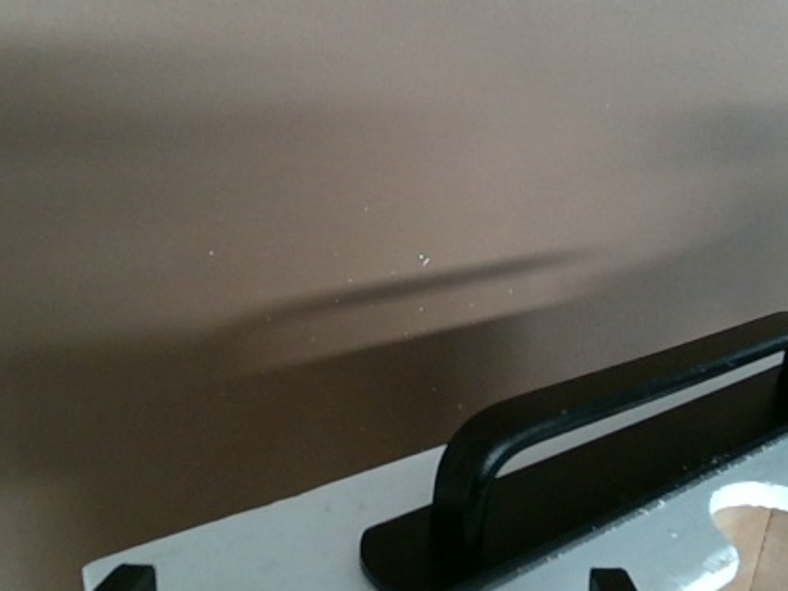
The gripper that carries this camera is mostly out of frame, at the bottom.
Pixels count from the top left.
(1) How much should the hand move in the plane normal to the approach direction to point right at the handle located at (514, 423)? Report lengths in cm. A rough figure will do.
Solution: Move the gripper 3 cm to the right and 3 cm up.
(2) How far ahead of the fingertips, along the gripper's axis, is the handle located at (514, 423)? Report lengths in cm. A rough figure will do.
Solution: About 3 cm.
